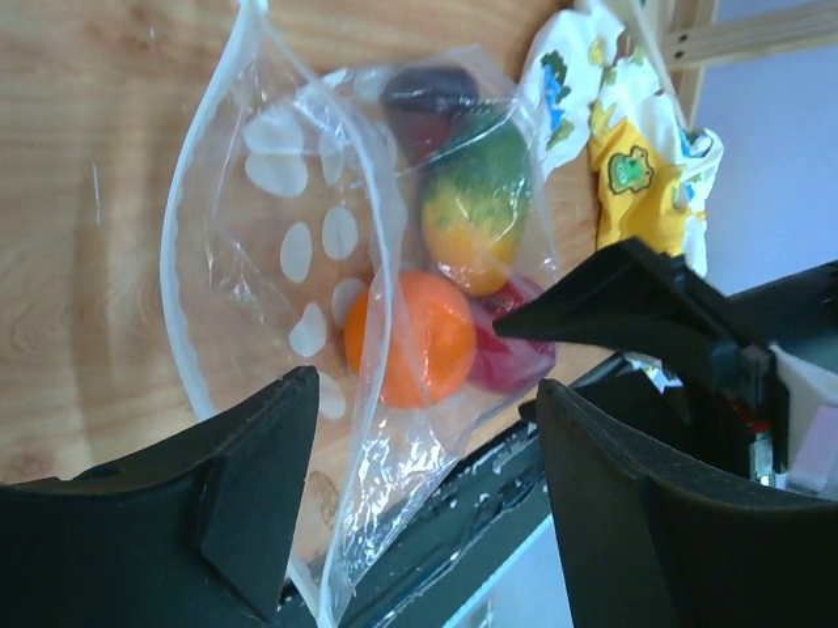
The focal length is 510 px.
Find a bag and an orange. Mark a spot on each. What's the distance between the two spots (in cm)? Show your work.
Bag: at (356, 221), depth ≈ 29.3 cm
Orange: at (435, 339), depth ≈ 27.1 cm
Gap across the image ≈ 8.0 cm
Depth gap = 29.3 − 27.1 = 2.2 cm
Straight-line distance = √(gap across the image² + depth gap²) = √(8.0² + 2.2²) = 8.3 cm
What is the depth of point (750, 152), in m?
0.696
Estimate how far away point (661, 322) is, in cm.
20.3
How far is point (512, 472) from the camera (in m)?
0.469
